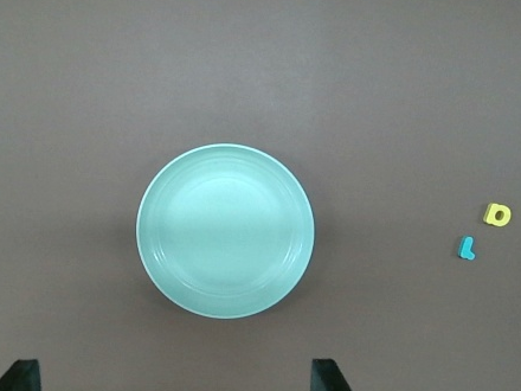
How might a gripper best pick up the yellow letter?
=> It should close gently on opposite outer sides of the letter, keeping the fingers close to the surface.
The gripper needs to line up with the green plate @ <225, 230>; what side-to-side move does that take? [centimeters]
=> Just about 3.2cm right.
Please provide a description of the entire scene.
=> A round, pale turquoise plate rests empty on a plain grey-brown surface. To its right lie two small letter-shaped pieces, a yellow D and a blue L. Two dark gripper fingers are partly visible along the bottom edge of the image.
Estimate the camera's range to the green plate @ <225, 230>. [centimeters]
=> 53.0cm or so.
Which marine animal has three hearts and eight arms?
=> The octopus has three hearts and eight arms.
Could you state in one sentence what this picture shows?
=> The picture shows an empty light turquoise plate and two small colourful letters on a plain grey-brown surface, viewed from above.
